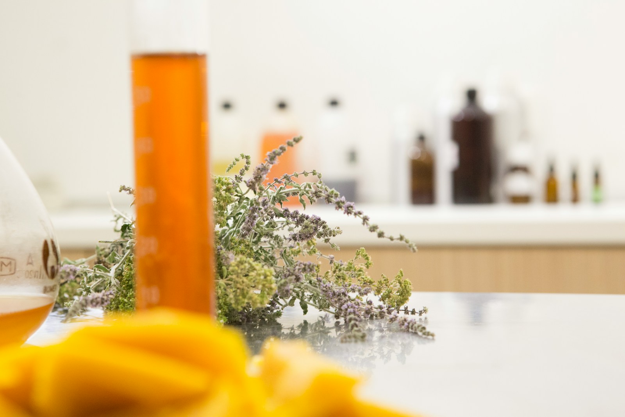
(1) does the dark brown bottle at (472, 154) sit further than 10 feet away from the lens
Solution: no
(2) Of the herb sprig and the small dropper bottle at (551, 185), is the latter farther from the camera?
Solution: yes
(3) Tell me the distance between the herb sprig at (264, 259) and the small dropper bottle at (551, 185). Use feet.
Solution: approximately 3.5 feet
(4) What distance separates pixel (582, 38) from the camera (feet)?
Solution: approximately 6.7 feet
